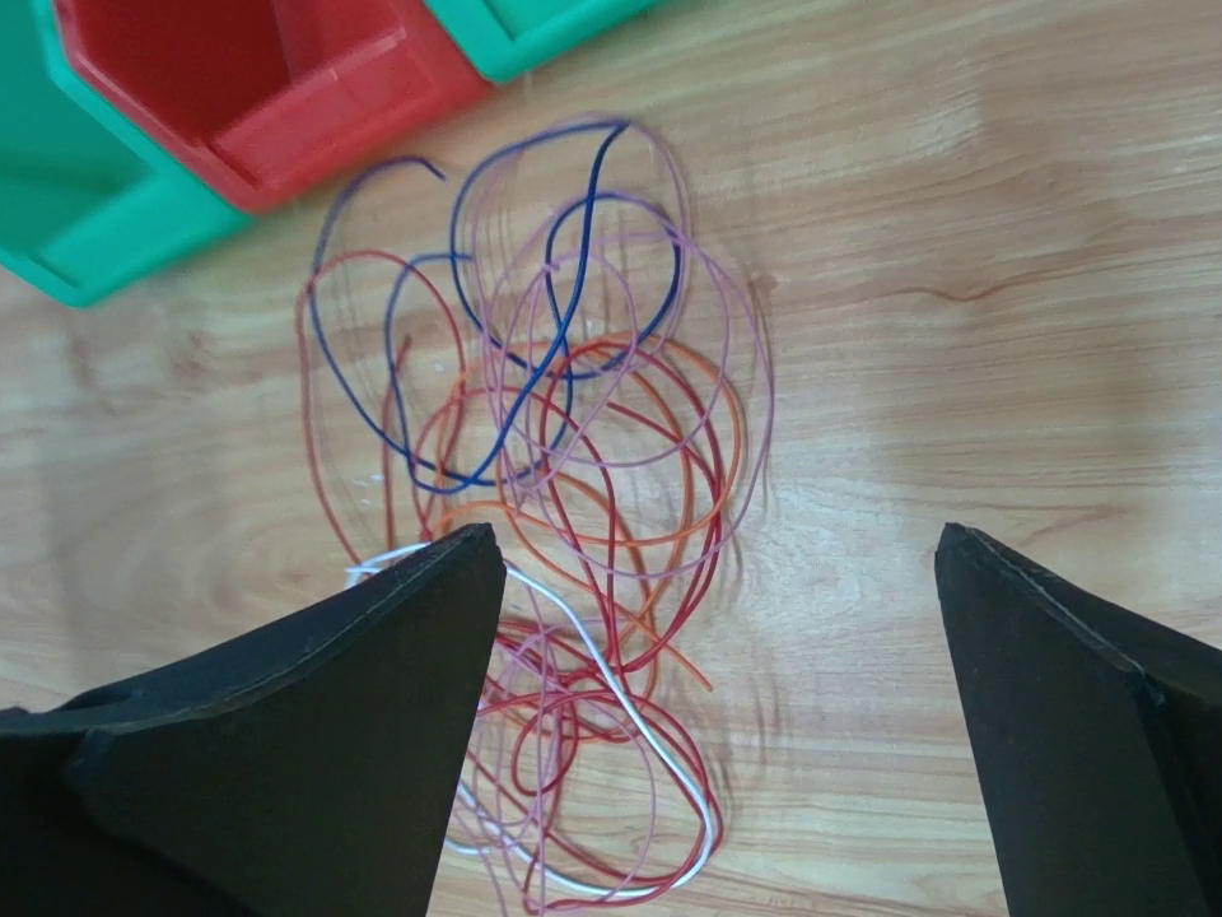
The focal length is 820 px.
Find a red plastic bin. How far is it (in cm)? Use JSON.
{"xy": [292, 99], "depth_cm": 26.5}
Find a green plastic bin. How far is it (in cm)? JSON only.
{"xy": [49, 182], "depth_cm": 33.9}
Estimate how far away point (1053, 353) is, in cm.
21.6
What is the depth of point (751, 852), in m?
0.269
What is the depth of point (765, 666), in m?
0.261
